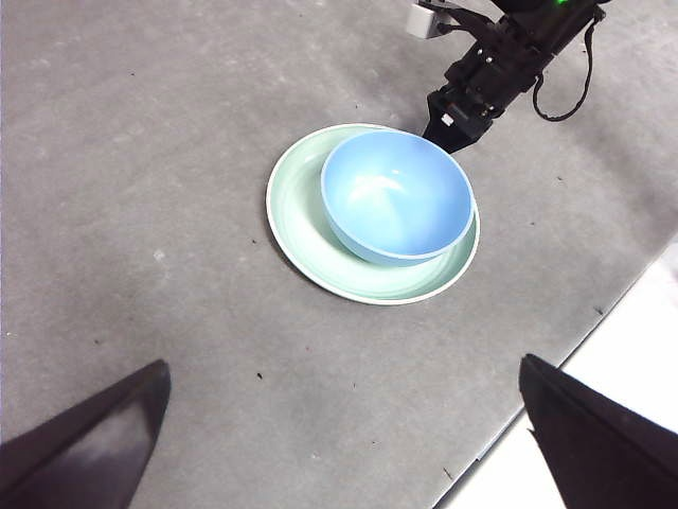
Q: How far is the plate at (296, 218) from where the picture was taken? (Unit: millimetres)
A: 440 mm
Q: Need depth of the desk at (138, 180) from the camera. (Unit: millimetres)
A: 444 mm
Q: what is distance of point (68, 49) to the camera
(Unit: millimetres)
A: 512 mm
